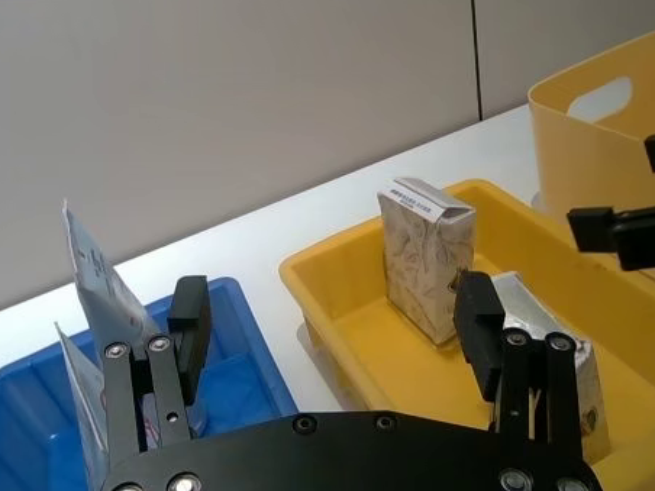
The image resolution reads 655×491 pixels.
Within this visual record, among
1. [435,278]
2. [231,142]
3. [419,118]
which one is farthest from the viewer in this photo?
[419,118]

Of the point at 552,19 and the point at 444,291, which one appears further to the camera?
the point at 552,19

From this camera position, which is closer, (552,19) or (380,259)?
(380,259)

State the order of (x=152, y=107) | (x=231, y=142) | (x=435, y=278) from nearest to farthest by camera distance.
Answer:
(x=435, y=278) < (x=152, y=107) < (x=231, y=142)

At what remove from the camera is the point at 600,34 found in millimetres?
755

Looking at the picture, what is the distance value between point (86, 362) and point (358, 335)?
0.705ft

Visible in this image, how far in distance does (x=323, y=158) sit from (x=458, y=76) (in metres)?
0.196

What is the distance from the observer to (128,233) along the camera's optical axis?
1.839 feet

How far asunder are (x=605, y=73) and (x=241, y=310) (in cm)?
38.4

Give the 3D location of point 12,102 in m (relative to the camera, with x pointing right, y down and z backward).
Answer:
(-0.255, -0.116, -0.448)

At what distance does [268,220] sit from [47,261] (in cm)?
22.2

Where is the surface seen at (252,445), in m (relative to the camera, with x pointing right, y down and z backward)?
(-0.016, 0.042, -0.119)

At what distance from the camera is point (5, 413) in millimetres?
393

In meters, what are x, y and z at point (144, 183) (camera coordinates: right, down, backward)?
(-0.177, -0.060, -0.543)

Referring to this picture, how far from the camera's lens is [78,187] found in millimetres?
512

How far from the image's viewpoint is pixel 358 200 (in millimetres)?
626

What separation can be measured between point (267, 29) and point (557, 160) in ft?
0.934

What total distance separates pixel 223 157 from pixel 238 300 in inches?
8.28

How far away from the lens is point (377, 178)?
0.661m

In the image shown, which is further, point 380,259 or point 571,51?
point 571,51

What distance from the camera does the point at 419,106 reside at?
67.0 cm

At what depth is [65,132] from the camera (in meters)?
0.482

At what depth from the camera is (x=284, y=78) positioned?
564 mm
